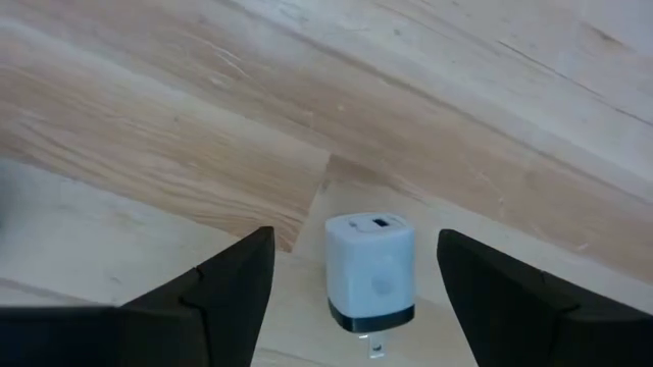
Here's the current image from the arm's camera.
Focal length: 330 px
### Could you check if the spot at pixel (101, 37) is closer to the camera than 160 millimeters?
yes

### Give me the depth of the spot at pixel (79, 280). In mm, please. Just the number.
127

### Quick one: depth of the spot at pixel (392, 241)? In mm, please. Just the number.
107

